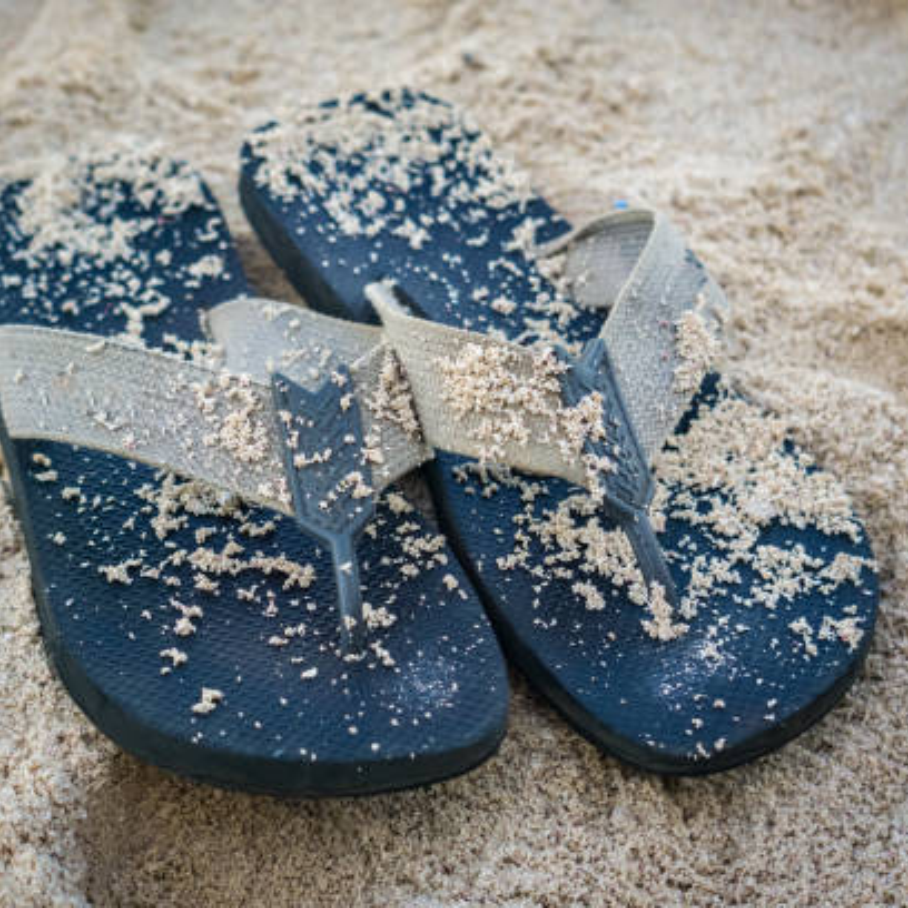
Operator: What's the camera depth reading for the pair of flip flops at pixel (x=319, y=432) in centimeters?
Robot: 43.6 cm
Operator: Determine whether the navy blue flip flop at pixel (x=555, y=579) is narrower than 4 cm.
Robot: No
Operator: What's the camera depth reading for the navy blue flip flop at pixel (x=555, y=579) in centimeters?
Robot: 44.0 cm
